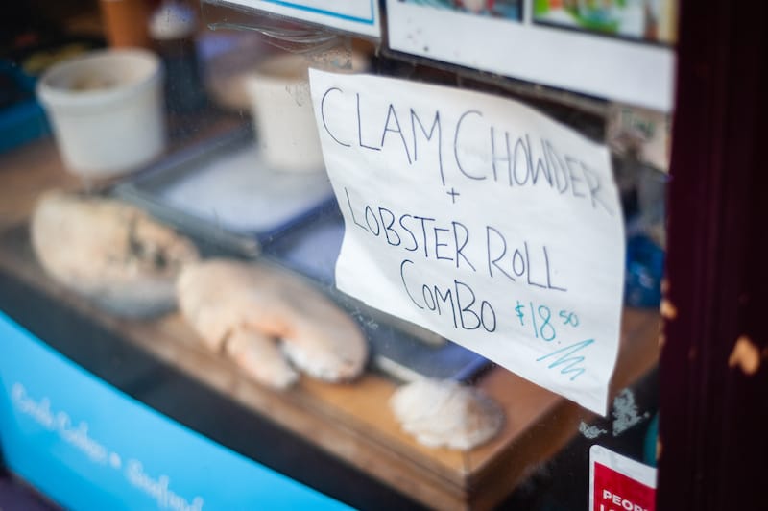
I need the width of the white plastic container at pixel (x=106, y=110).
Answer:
11.0 cm
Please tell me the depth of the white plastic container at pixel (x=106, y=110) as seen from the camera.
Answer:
112.2 cm
